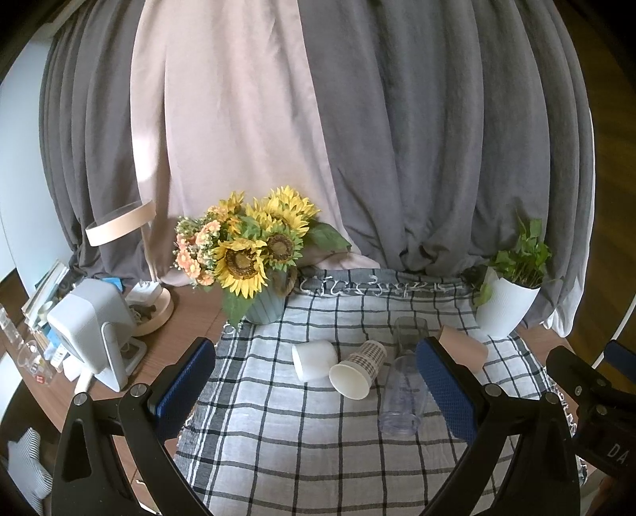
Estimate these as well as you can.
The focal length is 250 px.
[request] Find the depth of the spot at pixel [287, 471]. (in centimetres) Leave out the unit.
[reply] 25
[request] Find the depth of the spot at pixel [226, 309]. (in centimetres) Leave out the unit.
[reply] 41
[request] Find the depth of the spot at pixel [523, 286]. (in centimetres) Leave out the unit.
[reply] 35
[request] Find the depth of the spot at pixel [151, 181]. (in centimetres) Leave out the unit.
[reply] 50
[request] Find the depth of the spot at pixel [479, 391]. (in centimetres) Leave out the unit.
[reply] 6
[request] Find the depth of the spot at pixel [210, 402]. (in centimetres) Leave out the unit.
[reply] 34
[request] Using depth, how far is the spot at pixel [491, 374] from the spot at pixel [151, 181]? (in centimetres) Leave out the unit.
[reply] 90
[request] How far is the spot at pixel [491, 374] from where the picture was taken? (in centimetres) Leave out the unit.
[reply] 36
